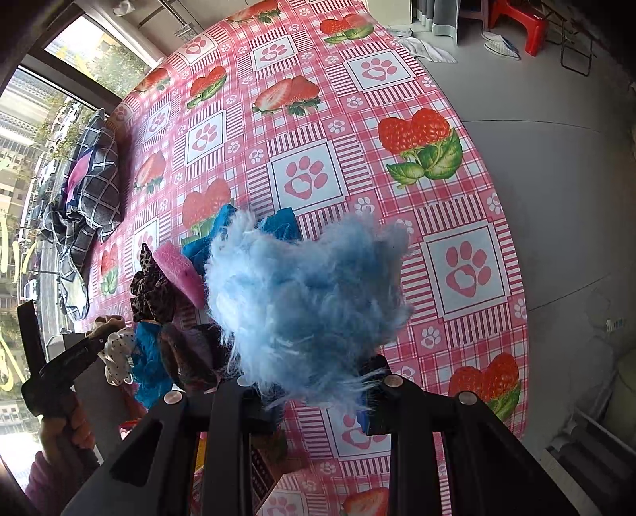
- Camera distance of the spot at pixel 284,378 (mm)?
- 72 mm
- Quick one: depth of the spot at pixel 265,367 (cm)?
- 7.2 cm
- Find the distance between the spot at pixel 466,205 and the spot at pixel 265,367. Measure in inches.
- 7.6 in
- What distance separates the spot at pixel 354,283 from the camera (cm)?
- 7.8 cm
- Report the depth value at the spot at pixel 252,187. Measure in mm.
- 229 mm
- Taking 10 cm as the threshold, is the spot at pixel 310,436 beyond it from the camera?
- yes
